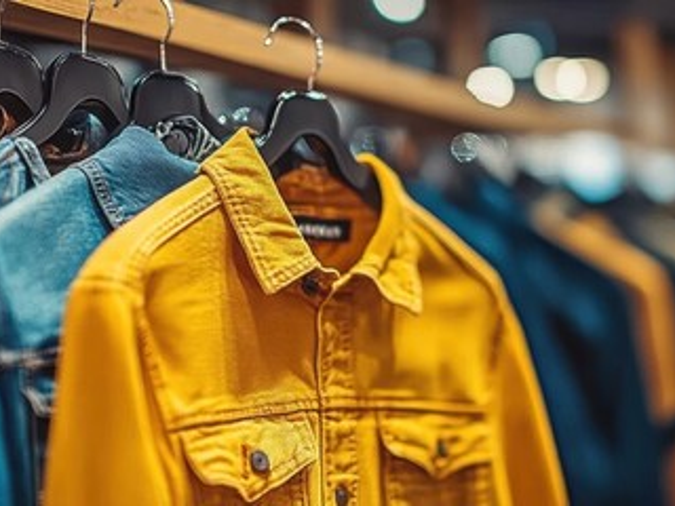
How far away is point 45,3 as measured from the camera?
63.0 inches

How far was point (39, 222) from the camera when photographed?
53.7 inches

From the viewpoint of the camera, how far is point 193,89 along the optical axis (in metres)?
1.70

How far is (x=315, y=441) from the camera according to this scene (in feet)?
5.24

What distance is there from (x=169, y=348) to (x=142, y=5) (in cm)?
53

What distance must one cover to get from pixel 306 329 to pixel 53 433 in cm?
39

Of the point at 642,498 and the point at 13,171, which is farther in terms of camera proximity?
the point at 642,498

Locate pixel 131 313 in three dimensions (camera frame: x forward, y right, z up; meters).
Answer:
(1.35, -0.18, -0.05)

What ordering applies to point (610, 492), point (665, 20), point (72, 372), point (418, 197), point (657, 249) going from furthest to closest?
1. point (665, 20)
2. point (657, 249)
3. point (610, 492)
4. point (418, 197)
5. point (72, 372)

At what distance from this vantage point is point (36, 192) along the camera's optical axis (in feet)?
4.50

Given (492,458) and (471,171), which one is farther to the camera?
(471,171)

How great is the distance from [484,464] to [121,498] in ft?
1.94

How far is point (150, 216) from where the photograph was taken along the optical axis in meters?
1.42

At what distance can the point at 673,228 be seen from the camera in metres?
3.77

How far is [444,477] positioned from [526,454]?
154 millimetres

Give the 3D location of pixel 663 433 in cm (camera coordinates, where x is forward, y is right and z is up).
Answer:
(290, 63, -35)

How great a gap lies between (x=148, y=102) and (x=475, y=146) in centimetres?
174

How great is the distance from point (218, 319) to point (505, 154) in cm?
206

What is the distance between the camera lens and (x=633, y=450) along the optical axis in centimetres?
277

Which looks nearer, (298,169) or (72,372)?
(72,372)

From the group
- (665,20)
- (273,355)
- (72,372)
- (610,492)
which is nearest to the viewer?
(72,372)

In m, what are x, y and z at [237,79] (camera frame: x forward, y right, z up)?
(2.23, -0.15, 0.26)

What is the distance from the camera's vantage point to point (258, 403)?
1534mm
